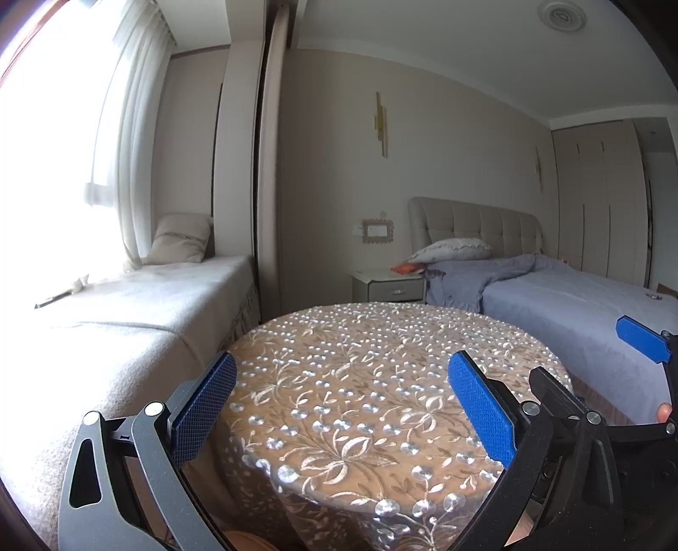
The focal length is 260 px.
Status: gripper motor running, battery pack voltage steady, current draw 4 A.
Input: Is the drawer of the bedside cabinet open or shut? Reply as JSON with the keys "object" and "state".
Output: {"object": "bedside cabinet drawer", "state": "shut"}
Input: Please compare the round table near (382, 339) and the pillow near (182, 237) and say which is nearer to the camera.
Output: round table
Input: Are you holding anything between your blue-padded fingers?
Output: No, nothing.
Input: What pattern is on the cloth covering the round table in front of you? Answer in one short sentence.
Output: It has a pale floral and leaf pattern with shiny dots on a tan background.
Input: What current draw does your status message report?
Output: 4 A
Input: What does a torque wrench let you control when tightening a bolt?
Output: How much torque is applied
